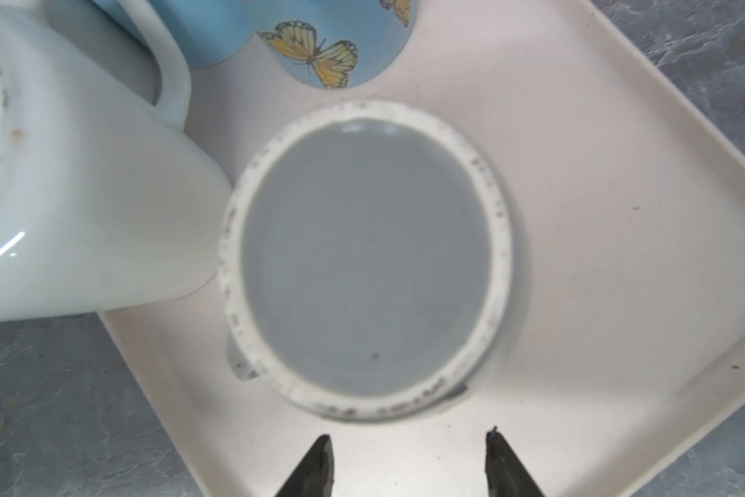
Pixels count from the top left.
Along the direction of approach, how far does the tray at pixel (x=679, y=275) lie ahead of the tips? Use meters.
0.062 m from the fingertips.

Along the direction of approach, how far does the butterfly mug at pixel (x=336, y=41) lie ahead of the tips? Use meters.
0.102 m from the fingertips.

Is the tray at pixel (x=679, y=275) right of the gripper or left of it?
Confirmed: right.

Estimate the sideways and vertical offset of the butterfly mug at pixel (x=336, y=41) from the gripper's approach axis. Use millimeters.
Move the gripper 31 mm to the left and 110 mm up.

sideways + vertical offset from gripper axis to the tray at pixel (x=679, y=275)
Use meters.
Aligning the claw with the tray at pixel (x=679, y=275) in the tool frame takes 0.118 m to the right and 0.025 m up.

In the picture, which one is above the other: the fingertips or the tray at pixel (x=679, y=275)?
In the picture, the tray at pixel (x=679, y=275) is above the fingertips.

